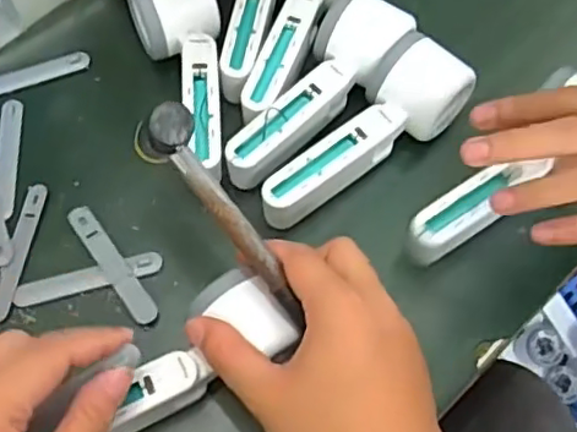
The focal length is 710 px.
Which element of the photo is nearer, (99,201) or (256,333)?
(256,333)

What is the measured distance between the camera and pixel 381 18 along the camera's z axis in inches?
19.57

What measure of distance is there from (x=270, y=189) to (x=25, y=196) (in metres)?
0.173

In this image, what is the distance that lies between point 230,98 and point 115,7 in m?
0.127

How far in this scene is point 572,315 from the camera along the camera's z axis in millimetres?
1109

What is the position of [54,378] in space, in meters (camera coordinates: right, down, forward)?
(-0.108, 0.075, 0.327)

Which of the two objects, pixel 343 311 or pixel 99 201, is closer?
pixel 343 311

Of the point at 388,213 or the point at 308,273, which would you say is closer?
the point at 308,273

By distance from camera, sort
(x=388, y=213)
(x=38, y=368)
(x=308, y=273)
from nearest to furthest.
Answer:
(x=38, y=368) → (x=308, y=273) → (x=388, y=213)

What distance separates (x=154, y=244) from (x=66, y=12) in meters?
0.206

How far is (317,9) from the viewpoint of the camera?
0.504 m

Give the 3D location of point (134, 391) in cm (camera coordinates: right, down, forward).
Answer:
(-8.5, 9.6, 39.0)

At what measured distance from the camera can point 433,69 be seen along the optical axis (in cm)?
47.6

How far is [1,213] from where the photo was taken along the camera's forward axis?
477mm

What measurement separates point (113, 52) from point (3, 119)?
0.095 meters

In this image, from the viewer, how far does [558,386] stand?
1.116 m

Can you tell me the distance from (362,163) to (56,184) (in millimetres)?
211

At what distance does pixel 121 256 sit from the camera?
464 mm

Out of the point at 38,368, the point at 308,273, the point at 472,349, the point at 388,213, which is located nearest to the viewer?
the point at 38,368

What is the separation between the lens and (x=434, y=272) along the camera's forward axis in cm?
47.2

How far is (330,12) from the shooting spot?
0.500 meters

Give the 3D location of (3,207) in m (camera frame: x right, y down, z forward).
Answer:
(-0.194, -0.006, 0.480)

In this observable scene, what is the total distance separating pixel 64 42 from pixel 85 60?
0.89 inches
